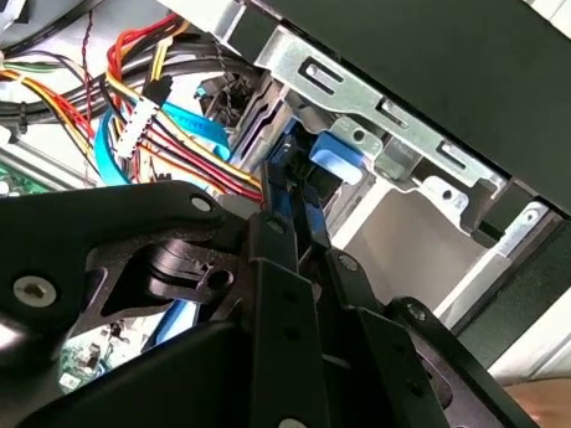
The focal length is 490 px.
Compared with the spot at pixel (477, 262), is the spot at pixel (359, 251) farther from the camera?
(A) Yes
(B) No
A
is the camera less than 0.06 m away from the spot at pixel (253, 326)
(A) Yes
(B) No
B
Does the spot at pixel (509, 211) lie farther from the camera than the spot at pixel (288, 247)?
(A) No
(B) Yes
B
